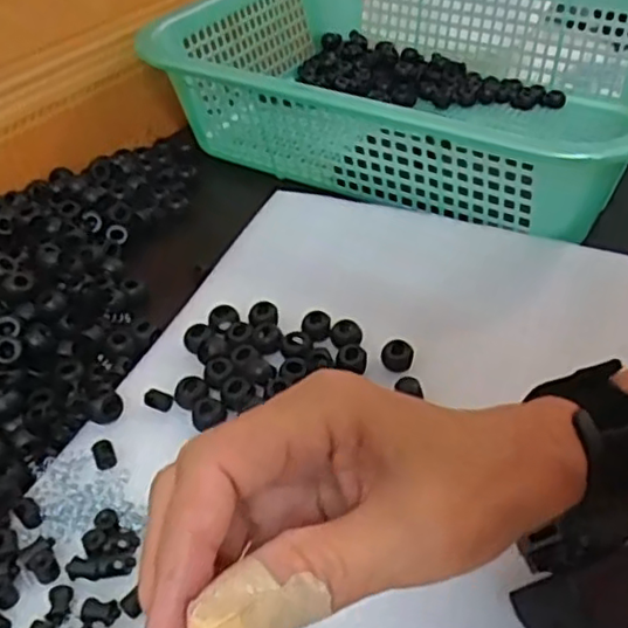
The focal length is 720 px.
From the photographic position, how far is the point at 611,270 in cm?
42.5

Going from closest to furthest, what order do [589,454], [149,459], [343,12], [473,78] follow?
[589,454] < [149,459] < [473,78] < [343,12]

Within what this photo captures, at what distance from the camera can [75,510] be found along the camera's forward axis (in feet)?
1.131

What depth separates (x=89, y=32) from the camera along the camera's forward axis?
1.780 ft

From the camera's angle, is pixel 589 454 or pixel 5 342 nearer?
pixel 589 454

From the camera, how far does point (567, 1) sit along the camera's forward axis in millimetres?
605

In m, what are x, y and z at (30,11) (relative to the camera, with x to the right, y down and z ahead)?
(-0.193, -0.208, 0.498)

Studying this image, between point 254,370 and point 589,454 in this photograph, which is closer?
point 589,454

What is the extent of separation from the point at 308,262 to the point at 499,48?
35.3cm

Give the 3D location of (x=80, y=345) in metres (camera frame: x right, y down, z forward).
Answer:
(-0.132, 0.017, 0.425)

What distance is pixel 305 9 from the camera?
0.704m

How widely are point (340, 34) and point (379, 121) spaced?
1.053 ft

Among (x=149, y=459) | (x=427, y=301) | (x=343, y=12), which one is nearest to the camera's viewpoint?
(x=149, y=459)

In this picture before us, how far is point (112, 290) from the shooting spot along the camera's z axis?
46.1 cm

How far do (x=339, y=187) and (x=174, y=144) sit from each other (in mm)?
161

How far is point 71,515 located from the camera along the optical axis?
0.343m

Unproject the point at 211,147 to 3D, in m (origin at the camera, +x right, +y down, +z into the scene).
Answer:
(-0.082, -0.135, 0.584)

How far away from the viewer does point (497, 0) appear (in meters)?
0.635

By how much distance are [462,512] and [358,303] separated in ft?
0.746

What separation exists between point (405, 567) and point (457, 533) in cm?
1.8

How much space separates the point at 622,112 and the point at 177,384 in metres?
0.455

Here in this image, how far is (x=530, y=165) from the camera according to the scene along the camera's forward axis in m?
0.411

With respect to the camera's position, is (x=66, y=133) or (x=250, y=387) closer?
(x=250, y=387)
